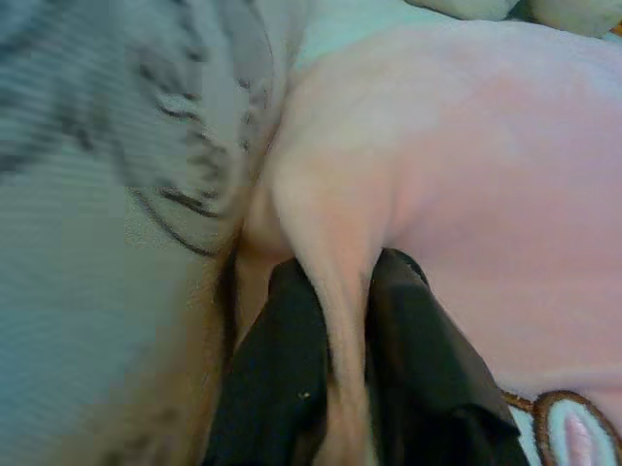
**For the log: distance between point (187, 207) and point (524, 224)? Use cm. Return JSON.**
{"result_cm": 8.6}

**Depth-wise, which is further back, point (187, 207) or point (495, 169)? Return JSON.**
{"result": "point (495, 169)"}

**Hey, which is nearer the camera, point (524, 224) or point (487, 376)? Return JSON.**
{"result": "point (487, 376)"}

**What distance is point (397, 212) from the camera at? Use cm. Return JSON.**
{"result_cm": 9.3}

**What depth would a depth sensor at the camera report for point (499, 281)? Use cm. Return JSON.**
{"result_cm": 10.3}

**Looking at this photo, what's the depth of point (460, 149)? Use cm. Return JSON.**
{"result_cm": 10.6}

